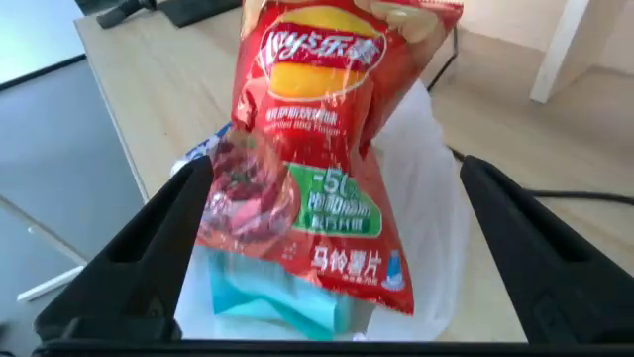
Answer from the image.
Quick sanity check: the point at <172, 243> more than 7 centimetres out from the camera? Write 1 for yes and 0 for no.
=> 1
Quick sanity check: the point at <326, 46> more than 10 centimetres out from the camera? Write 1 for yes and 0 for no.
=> 1
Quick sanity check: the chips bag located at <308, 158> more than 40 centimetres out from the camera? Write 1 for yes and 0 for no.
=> 0
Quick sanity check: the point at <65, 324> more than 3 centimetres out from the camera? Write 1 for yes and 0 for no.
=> 1
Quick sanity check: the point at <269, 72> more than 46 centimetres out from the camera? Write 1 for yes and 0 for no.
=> 0
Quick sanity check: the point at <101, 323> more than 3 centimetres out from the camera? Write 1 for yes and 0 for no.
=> 1
